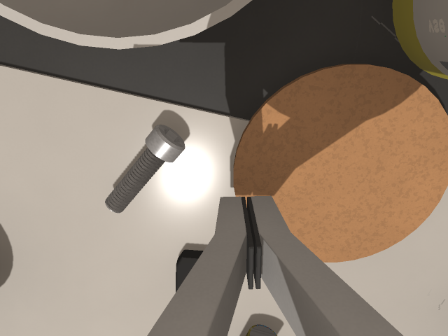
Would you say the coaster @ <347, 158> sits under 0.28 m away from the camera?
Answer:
Yes.
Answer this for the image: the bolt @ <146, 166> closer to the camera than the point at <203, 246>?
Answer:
Yes.
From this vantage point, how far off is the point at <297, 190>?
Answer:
The point at <297, 190> has a depth from the camera of 0.144 m.
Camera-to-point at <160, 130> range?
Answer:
From where the picture was taken, the point at <160, 130> is about 0.127 m away.
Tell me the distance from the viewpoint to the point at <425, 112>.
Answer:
The depth of the point at <425, 112> is 0.128 m.
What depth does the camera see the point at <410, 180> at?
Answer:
The estimated depth of the point at <410, 180> from the camera is 0.140 m.
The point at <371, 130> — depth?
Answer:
Along the camera's viewing axis, the point at <371, 130> is 0.131 m out.
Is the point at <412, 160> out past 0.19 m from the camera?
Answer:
No.
